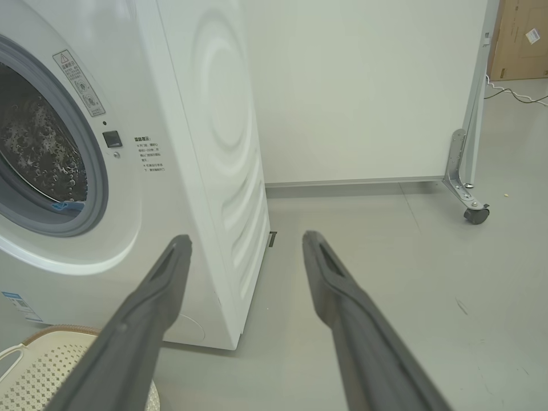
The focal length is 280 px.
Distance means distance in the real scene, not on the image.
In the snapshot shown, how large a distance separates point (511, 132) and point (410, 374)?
186.2cm

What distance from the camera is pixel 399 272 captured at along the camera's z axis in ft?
2.503

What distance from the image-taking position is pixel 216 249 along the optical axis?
0.472 meters

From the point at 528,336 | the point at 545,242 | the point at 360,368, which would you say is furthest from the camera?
the point at 545,242

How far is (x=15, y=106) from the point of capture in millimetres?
494

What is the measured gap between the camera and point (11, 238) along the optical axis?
1.696 feet

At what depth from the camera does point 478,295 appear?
0.678 metres

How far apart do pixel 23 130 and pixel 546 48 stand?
278.9 centimetres

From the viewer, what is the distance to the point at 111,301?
0.540 m

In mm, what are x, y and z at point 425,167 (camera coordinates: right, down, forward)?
(525, -132, 1024)

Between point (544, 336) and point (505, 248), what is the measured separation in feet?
0.930

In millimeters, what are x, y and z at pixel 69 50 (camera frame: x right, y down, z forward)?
(-240, -184, 306)

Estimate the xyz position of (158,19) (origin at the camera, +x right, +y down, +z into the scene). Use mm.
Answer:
(-129, -209, 301)

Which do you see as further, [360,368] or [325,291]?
[325,291]

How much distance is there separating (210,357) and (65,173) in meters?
0.485

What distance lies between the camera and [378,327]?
74mm

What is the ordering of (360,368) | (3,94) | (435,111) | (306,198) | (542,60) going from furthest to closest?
(542,60)
(306,198)
(435,111)
(3,94)
(360,368)

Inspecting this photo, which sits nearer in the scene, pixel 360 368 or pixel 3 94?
pixel 360 368

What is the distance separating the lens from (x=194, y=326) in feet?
1.766

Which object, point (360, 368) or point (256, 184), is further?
point (256, 184)

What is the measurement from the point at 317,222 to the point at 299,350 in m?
0.477

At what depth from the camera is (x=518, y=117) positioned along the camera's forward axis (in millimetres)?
1632

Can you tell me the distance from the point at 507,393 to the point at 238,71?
0.760 meters
